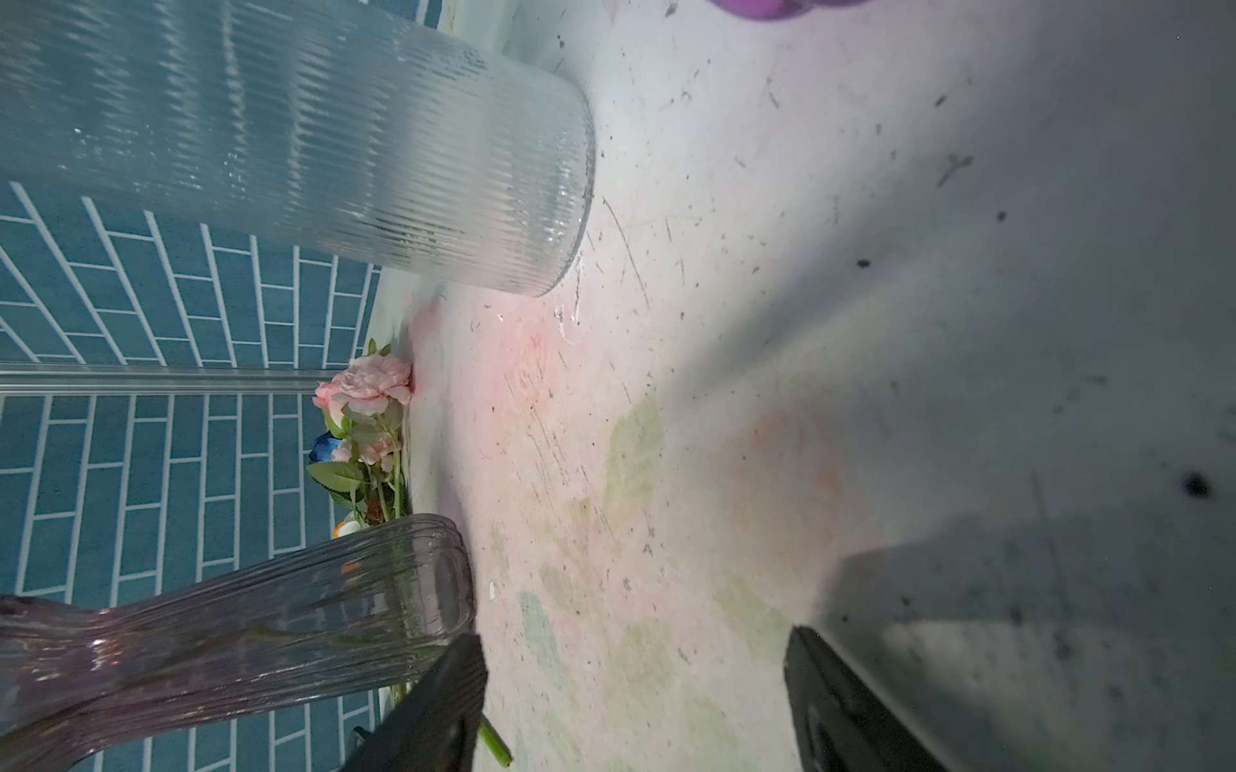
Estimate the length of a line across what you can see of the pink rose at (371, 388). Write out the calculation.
Physical span ≈ 5.5 cm
Edge pixels: (371, 355), (371, 415)
Span in pixels = 415 - 355 = 60 px
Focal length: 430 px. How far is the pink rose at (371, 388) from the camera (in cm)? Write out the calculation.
Distance = focal length × physical span / span in pixels = 430 × 5.5 / 60 = 39.4 cm
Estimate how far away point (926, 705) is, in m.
0.085
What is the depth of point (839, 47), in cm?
9.7
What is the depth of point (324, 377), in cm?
80.7
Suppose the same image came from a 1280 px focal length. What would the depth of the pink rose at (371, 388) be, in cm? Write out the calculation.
Distance = focal length × physical span / span in pixels = 1280 × 5.5 / 60 = 117.3 cm
